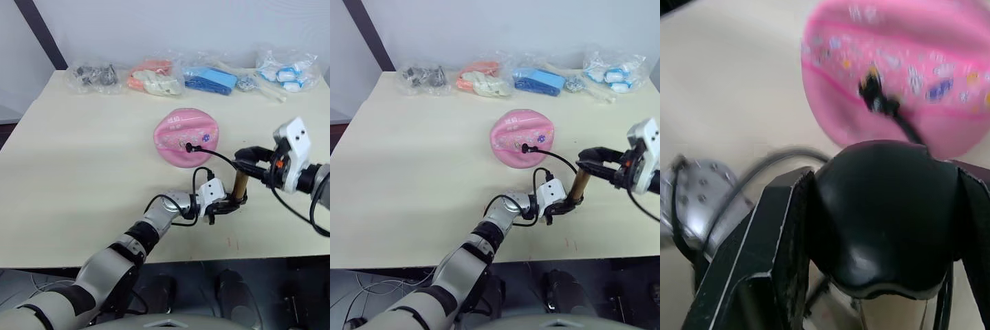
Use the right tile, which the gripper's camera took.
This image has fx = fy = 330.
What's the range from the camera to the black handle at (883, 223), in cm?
I'd estimate 7.4 centimeters.
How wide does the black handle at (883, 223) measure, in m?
I'd put it at 0.037 meters.
